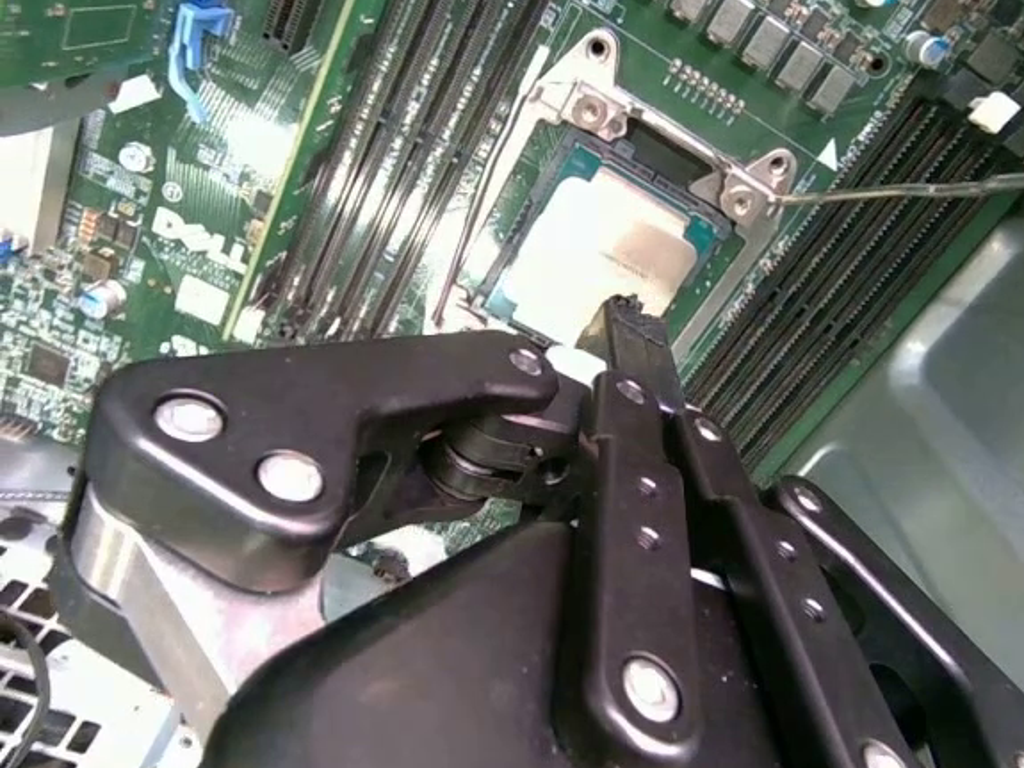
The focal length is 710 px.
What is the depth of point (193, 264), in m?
0.201
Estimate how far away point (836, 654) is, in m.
0.080
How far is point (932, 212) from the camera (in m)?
0.191
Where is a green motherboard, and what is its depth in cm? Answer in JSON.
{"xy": [353, 191], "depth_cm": 18.6}
